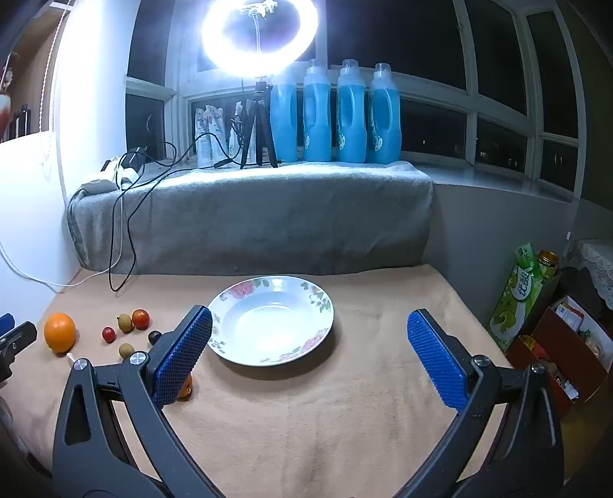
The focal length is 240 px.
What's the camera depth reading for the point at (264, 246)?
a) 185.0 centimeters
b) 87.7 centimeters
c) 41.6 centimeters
c

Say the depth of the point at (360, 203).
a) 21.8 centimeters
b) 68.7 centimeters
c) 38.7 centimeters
c

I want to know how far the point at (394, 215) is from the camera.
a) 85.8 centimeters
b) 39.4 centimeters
b

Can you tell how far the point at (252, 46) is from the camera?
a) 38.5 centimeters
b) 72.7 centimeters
a

